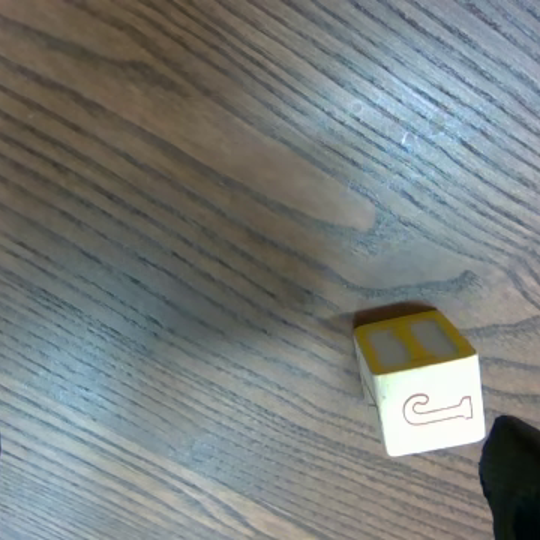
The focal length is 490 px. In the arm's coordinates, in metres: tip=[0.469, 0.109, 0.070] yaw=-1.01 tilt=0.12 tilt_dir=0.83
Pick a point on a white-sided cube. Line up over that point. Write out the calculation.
White-sided cube: at (417, 357)
Going straight down, the gripper lands at: (225, 297)
Offset right in the picture ≈ 0.057 m
Offset up in the picture ≈ -0.007 m
Picture right, in the arm's axes = (cos(yaw), sin(yaw)) = (cos(-1.01), sin(-1.01)) = (0.532, -0.847)
Picture up, in the arm's axes = (-sin(yaw), cos(yaw)) = (0.847, 0.532)
Move = offset right * picture right + offset up * picture up = 0.057 * (0.532, -0.847) + (-0.007) * (0.847, 0.532) = (0.024, -0.052) m
New position = tip + move = (0.469, 0.109) + (0.024, -0.052) = (0.493, 0.057) m
Distance to move = sqrt(0.024^2 + (-0.052)^2) = 0.057 m
Lined up already (within 0.02 m)? 0.057 >= 0.02, so no
